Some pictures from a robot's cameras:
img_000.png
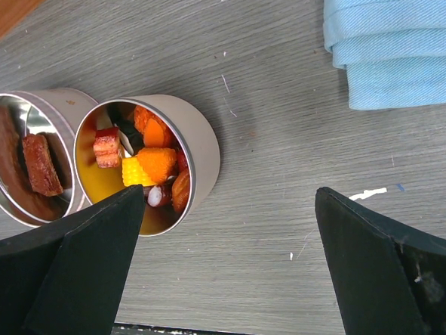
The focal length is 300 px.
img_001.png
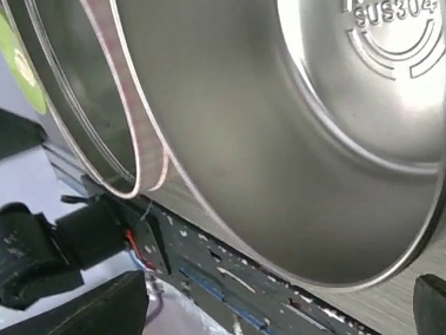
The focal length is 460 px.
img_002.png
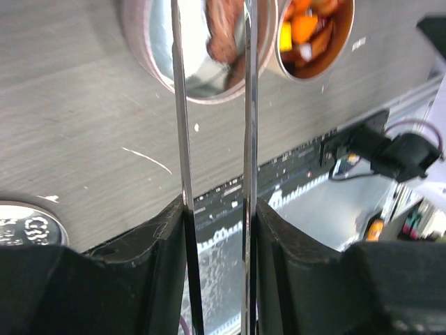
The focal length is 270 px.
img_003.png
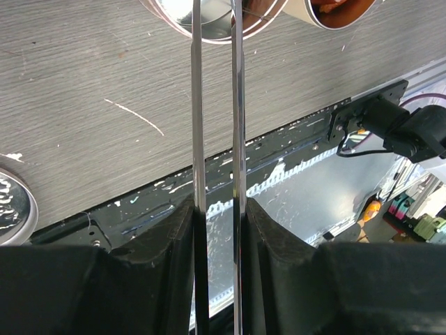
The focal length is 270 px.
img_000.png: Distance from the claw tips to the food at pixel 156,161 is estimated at 0.115 m.
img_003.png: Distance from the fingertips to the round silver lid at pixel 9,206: 0.246 m.
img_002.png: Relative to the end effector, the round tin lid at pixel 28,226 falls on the left.
